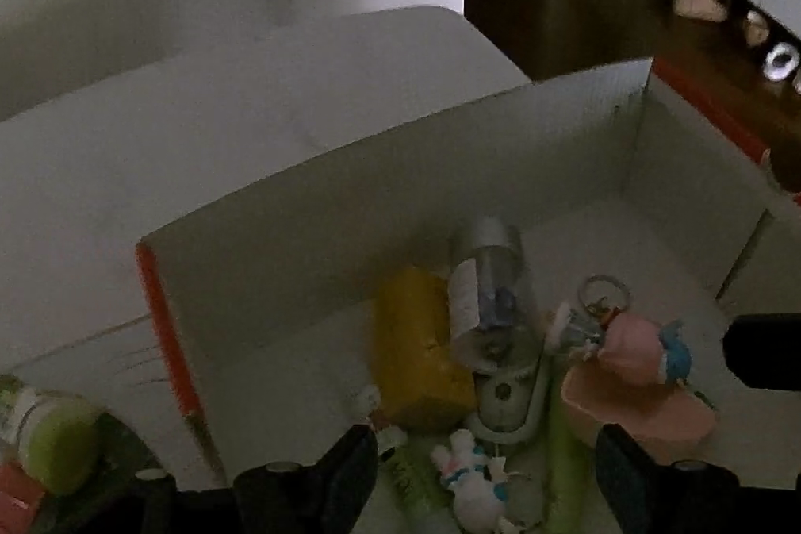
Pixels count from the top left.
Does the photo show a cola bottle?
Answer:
no
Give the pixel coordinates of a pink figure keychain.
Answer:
[633, 343]
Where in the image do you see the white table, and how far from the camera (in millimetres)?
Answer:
[18, 195], 376 millimeters
